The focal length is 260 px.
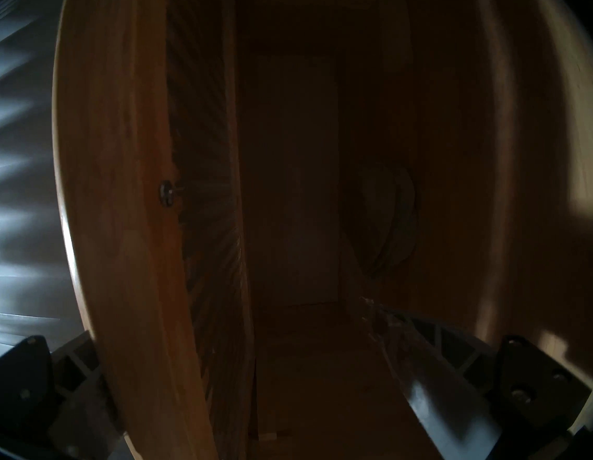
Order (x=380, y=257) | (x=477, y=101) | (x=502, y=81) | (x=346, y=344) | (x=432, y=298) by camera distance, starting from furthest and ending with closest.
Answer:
1. (x=346, y=344)
2. (x=380, y=257)
3. (x=432, y=298)
4. (x=477, y=101)
5. (x=502, y=81)

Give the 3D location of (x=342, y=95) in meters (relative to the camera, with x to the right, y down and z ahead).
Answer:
(0.064, -0.185, 0.343)

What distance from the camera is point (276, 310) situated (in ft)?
1.232

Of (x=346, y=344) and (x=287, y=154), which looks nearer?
(x=346, y=344)

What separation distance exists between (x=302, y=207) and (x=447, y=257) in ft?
0.764

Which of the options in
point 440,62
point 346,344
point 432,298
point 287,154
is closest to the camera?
point 440,62

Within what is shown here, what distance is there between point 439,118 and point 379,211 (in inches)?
3.07

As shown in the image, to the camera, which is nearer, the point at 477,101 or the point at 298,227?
the point at 477,101

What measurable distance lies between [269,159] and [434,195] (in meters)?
0.239

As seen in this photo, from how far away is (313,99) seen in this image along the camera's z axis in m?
0.355

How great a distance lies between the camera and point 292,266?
0.389m

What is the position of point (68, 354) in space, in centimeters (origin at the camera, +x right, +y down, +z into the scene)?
(-6.2, 3.4, 5.5)

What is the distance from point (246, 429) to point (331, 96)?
15.73 inches

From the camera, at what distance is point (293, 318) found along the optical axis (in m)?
0.354

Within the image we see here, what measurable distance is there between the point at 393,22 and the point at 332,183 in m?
0.214

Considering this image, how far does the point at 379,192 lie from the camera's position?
7.77 inches

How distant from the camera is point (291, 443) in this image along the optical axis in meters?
0.169

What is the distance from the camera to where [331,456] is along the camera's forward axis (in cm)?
15.8

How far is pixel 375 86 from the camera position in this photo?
254 mm

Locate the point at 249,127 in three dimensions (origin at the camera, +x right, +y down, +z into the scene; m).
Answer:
(-0.065, -0.145, 0.352)

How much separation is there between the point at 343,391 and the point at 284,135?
0.321m

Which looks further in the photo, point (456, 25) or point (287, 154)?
point (287, 154)

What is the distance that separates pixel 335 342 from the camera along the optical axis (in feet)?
0.970
